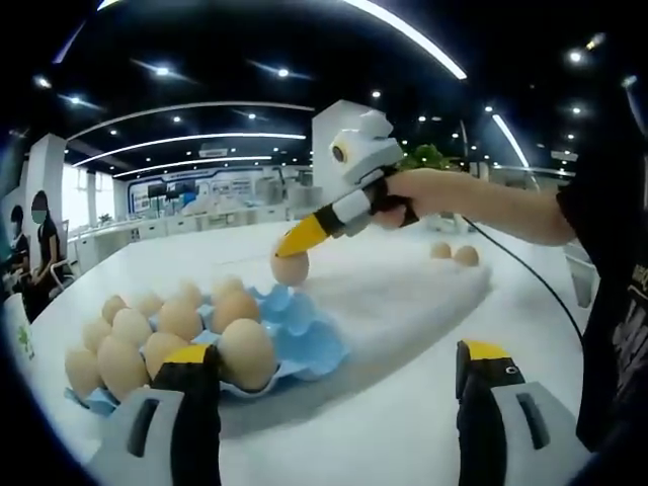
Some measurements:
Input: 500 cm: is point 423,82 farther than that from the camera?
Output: No.
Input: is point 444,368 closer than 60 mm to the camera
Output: No.
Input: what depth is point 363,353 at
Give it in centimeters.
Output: 14.3 cm.
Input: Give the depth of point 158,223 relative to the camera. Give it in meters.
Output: 1.890 m.
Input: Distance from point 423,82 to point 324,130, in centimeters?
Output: 197.9 cm.
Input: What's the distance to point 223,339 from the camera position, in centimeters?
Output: 11.0 cm.
